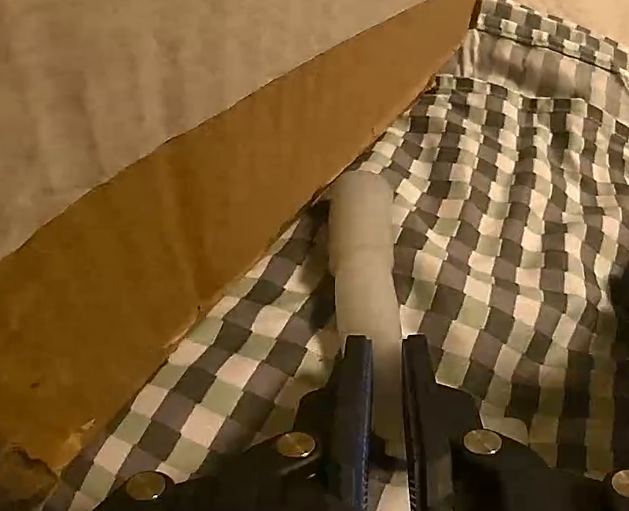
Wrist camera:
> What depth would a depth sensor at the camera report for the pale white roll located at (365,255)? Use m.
0.145 m
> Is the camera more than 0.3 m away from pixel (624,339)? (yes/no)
no
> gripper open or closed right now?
It's partly open, with a gap between the two jaws.
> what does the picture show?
A black two-jaw gripper over a pale cylindrical object on a checkered cloth, next to brown cardboard.
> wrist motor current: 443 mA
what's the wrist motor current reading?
The wrist motor current is 443 mA.
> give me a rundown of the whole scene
Two black gripper jaws come in from the bottom, on either side of a pale, roughly cylindrical object lying on a checkered cloth. The cloth is wrinkled, with dark, grey, green and whitish squares. A brown cardboard piece, like the side of a box, runs diagonally along the left.
